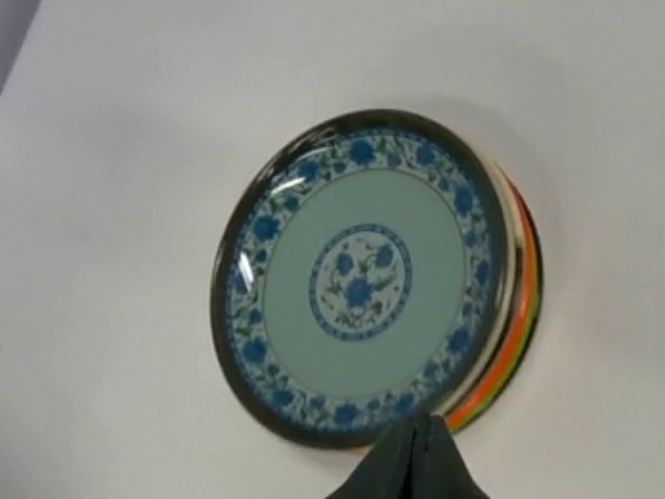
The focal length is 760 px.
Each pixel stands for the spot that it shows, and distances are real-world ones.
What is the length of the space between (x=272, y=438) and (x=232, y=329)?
63 mm

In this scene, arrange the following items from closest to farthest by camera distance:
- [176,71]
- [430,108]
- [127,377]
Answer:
[430,108]
[127,377]
[176,71]

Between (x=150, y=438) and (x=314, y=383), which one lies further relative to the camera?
(x=150, y=438)

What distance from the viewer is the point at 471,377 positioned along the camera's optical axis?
0.950ft

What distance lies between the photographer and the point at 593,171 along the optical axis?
1.096 feet

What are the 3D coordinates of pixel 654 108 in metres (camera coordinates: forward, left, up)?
(0.327, -0.143, 0.063)

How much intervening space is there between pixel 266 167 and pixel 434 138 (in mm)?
89

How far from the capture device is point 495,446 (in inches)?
12.61

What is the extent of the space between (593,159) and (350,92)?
5.70 inches

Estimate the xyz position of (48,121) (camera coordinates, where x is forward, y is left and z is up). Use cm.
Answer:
(56.3, 19.2, 8.5)

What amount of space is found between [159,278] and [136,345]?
0.135 ft

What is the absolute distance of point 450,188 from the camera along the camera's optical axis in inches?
12.66

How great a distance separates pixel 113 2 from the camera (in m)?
0.559

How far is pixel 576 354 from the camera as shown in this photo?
0.313 metres

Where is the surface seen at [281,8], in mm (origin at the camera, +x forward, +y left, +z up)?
(470, 28, 140)

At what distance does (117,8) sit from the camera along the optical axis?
0.555m

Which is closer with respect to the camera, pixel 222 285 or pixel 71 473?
pixel 222 285

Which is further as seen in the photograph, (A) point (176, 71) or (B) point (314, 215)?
(A) point (176, 71)

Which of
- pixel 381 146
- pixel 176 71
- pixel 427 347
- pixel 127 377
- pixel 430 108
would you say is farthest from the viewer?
pixel 176 71

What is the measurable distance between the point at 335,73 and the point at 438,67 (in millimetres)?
64

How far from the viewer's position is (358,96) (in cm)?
42.0

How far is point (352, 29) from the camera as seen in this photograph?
436mm

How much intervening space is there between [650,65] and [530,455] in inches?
7.21
